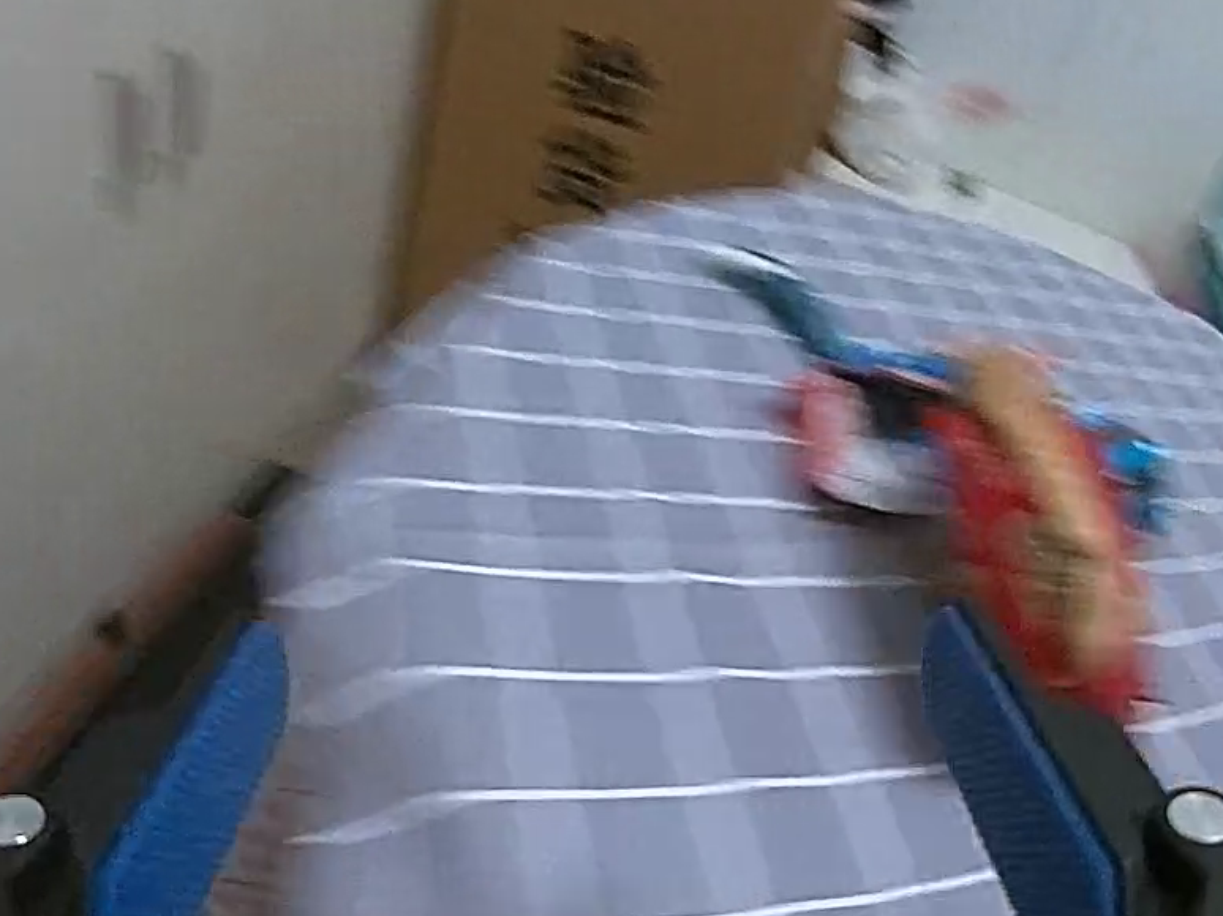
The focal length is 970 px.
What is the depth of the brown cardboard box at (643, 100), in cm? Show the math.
True span ≈ 46.6 cm
Opposite edges: (436, 55), (819, 139)
Span in the image = √((819 − 436)² + (139 − 55)²) = 392 px
Distance = focal length × true span / span in the image = 970 × 46.6 / 392 = 115.3 cm
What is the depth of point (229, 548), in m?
1.108
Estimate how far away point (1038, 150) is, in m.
1.620
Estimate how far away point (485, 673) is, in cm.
22.2
